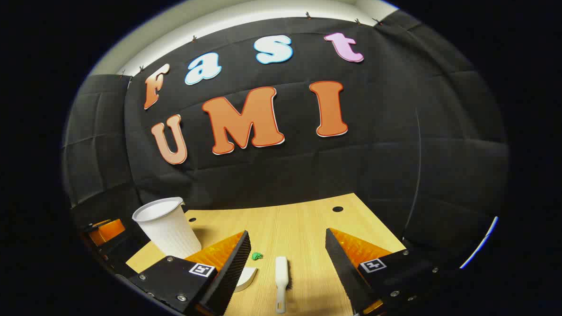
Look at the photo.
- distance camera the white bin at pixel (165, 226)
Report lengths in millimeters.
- 334 mm.
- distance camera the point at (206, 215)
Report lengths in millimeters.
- 830 mm.
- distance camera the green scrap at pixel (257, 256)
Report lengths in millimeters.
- 414 mm.
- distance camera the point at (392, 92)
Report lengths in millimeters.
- 609 mm.
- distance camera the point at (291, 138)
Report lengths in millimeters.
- 750 mm.
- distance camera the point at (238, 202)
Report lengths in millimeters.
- 841 mm.
